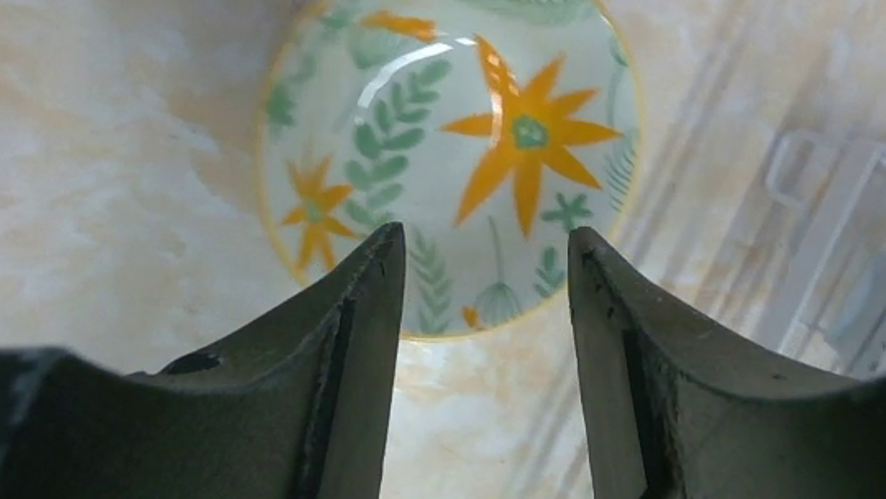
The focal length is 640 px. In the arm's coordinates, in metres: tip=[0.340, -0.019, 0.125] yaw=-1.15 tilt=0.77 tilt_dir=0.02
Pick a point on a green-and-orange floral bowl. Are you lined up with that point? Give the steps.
Green-and-orange floral bowl: pixel (452, 94)
Where the gripper would land if lowered vertically: (405, 176)
Error right in the image ≈ 0.017 m
Error up in the image ≈ 0.028 m
Image right, in the arm's axes = (cos(yaw), sin(yaw)) = (cos(-1.15), sin(-1.15)) = (0.408, -0.913)
Image up, in the arm's axes = (-sin(yaw), cos(yaw)) = (0.913, 0.408)
Move = error right × image right + error up × image up = 0.017 × (0.408, -0.913) + 0.028 × (0.913, 0.408) = (0.033, -0.004) m
New position = tip + move = (0.340, -0.019) + (0.033, -0.004) = (0.373, -0.023) m
Length of the move = √(0.033² + (-0.004)²) = 0.033 m
Lined up (within 0.02 m)? 0.033 ≥ 0.02, so no
